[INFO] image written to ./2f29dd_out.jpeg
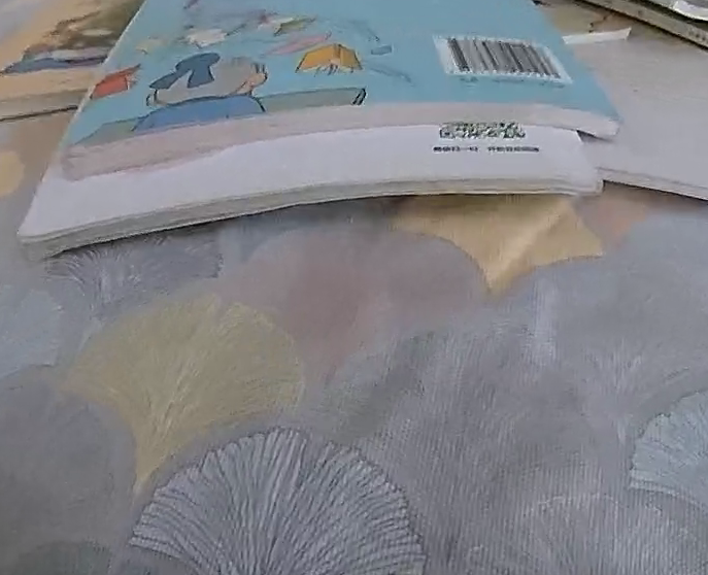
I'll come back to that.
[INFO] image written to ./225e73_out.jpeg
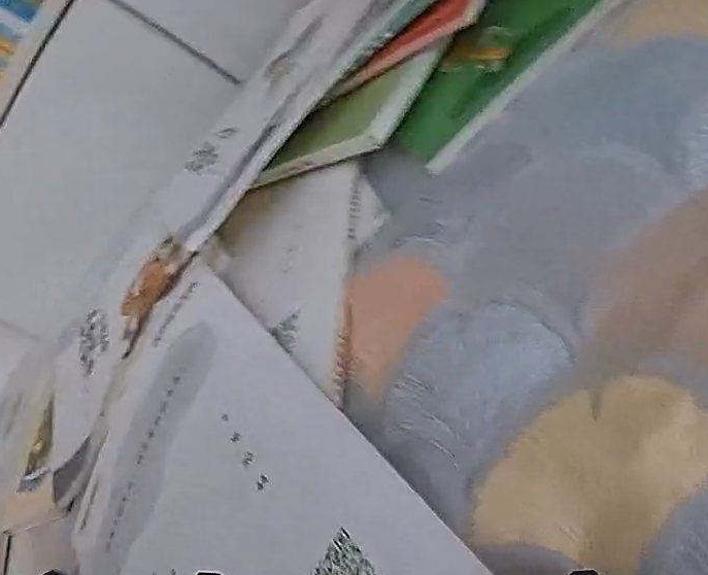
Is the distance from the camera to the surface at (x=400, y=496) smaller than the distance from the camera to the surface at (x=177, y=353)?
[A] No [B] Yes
B
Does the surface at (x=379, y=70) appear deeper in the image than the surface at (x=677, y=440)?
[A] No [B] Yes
B
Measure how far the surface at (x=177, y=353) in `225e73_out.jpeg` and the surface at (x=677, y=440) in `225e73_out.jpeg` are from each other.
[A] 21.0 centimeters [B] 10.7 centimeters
A
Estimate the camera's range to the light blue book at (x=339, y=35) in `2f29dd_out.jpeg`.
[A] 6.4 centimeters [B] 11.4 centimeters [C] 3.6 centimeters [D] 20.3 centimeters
D
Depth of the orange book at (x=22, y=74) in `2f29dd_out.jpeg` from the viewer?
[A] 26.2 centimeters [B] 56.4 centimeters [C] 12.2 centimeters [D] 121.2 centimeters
A
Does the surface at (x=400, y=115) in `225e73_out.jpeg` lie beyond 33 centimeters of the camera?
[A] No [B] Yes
A
